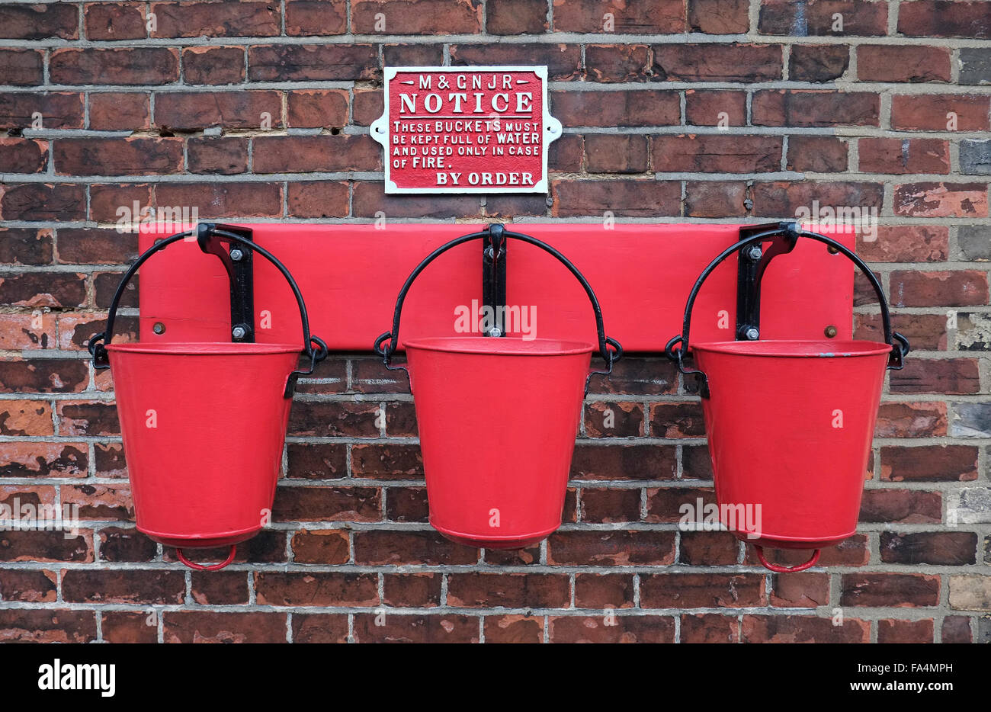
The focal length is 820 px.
Give the depth of the red fire bucket near (202, 427) relative to the camera.

1.22 metres

How far is it from the red brick near (717, 62) over to the black metal bucket handle near (512, 235)?

0.53 metres

the red wooden plank further from lens than the red bucket near (790, 428)

Yes

Depth of the red handle loop near (786, 569) from the viewer?

1.30 metres

In terms of depth, which comes first from the camera: the point at (667, 109) or the point at (870, 368)?

The point at (870, 368)

